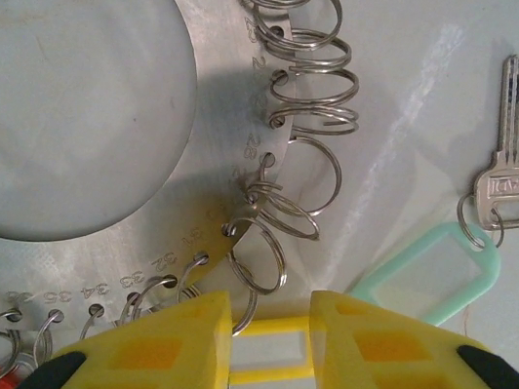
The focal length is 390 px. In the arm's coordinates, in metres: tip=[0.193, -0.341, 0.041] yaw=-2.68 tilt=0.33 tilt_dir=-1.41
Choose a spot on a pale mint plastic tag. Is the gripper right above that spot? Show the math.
Pale mint plastic tag: pixel (413, 301)
Going straight down, the gripper lands at: (263, 273)
Gap right in the image ≈ 0.049 m
Gap up in the image ≈ -0.012 m
Image right, in the arm's axes = (cos(yaw), sin(yaw)) = (cos(-2.68), sin(-2.68)) = (-0.895, -0.445)
Image up, in the arm's axes = (-sin(yaw), cos(yaw)) = (0.445, -0.895)
Move = gap right · image right + gap up · image up = 0.049 · (-0.895, -0.445) + (-0.012) · (0.445, -0.895) = (-0.049, -0.011) m
Goal = tip + move = (0.193, -0.341) + (-0.049, -0.011) = (0.144, -0.352) m
Distance to move = √((-0.049)² + (-0.011)²) = 0.050 m
Lined up (within 0.02 m)? 0.050 ≥ 0.02, so no
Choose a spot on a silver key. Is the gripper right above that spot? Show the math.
Silver key: pixel (512, 179)
Going straight down, the gripper lands at: (263, 273)
Gap right in the image ≈ 0.078 m
Gap up in the image ≈ 0.027 m
Image right, in the arm's axes = (cos(yaw), sin(yaw)) = (cos(-2.68), sin(-2.68)) = (-0.895, -0.445)
Image up, in the arm's axes = (-sin(yaw), cos(yaw)) = (0.445, -0.895)
Move = gap right · image right + gap up · image up = 0.078 · (-0.895, -0.445) + 0.027 · (0.445, -0.895) = (-0.058, -0.059) m
Goal = tip + move = (0.193, -0.341) + (-0.058, -0.059) = (0.135, -0.400) m
Distance to move = √((-0.058)² + (-0.059)²) = 0.083 m
Lined up (within 0.02 m)? 0.083 ≥ 0.02, so no
